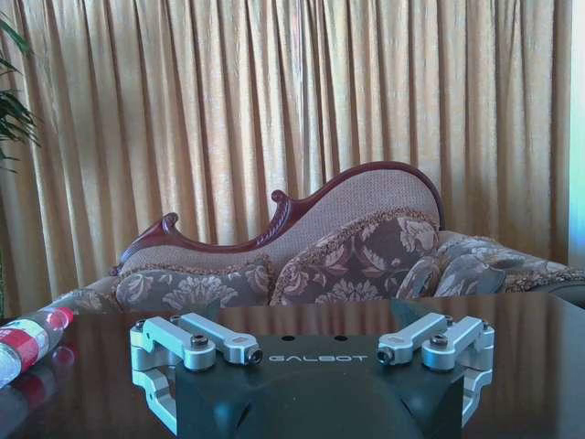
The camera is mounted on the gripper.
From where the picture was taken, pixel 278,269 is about 165.5 centimeters away.
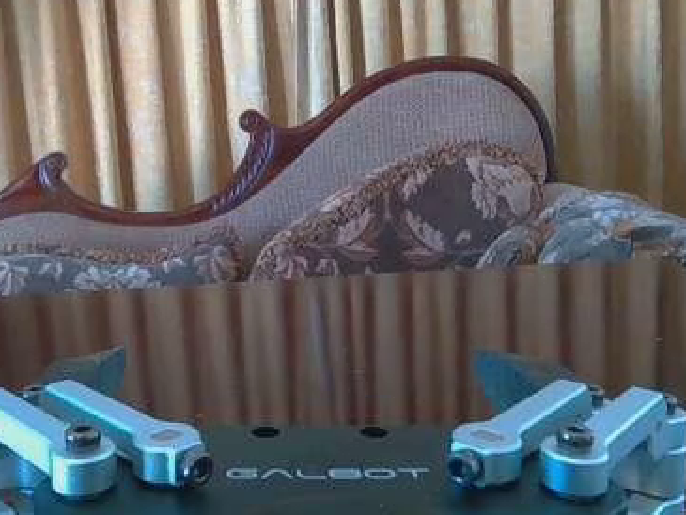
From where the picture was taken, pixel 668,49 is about 256.0 centimeters away.
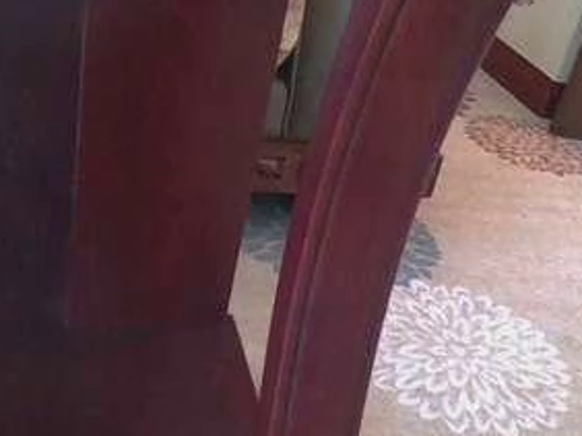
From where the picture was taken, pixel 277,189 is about 120.6 centimeters away.
